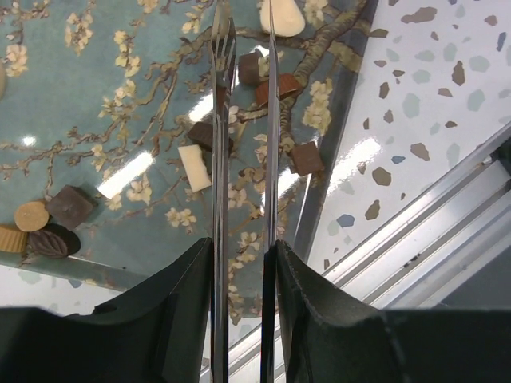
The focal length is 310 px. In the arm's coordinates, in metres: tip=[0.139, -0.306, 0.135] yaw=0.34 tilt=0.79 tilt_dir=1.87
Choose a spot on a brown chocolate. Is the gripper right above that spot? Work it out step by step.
Brown chocolate: pixel (306, 157)
Going straight down, the gripper lands at: (244, 216)
Offset right in the image ≈ 0.049 m
Offset up in the image ≈ 0.048 m
Image right, in the arm's axes = (cos(yaw), sin(yaw)) = (cos(0.34), sin(0.34)) = (0.943, 0.333)
Image up, in the arm's axes = (-sin(yaw), cos(yaw)) = (-0.333, 0.943)
Move = offset right × image right + offset up × image up = 0.049 × (0.943, 0.333) + 0.048 × (-0.333, 0.943) = (0.030, 0.062) m
Goal = tip + move = (0.139, -0.306) + (0.030, 0.062) = (0.169, -0.244) m
Distance to move = √(0.030² + 0.062²) = 0.069 m
Lined up (within 0.02 m)? 0.069 ≥ 0.02, so no
